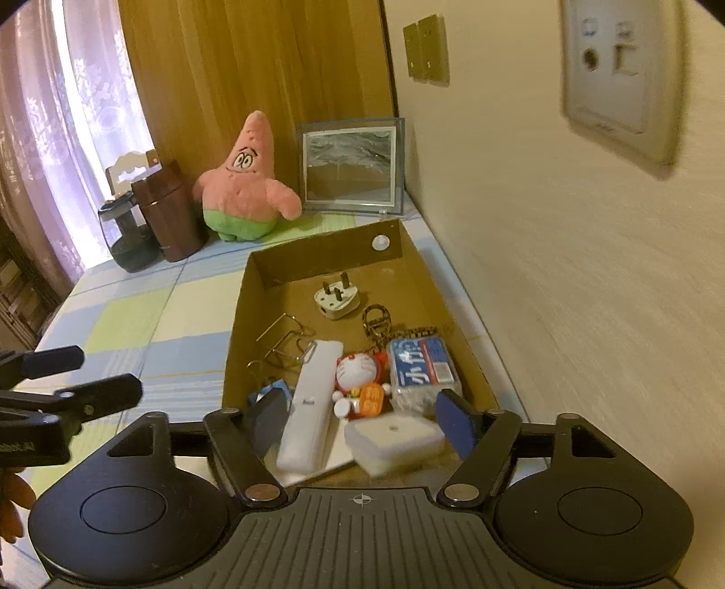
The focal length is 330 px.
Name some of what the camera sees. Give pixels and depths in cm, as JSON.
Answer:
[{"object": "small white lidded box", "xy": [394, 437], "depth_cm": 23.7}]

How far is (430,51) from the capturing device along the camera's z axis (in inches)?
12.19

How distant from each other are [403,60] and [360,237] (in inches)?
12.74

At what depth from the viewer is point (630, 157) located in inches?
4.33

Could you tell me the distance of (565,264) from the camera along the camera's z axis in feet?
0.65

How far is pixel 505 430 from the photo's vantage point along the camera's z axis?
81 millimetres

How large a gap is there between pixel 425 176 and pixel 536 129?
1.125 ft

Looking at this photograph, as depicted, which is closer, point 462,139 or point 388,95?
point 462,139

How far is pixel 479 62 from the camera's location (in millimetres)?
224

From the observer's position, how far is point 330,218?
2.042 ft

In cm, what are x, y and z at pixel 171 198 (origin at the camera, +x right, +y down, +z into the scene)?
(-36.2, -22.0, 55.2)

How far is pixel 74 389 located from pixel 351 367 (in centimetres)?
22.7

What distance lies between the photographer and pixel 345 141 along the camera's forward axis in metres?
0.56

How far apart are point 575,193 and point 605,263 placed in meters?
0.05

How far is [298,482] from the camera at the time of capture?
0.27 m

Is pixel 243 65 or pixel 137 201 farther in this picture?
pixel 137 201

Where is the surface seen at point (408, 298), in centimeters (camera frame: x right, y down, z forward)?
(6.1, -1.9, 42.3)

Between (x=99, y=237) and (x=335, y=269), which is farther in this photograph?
(x=99, y=237)
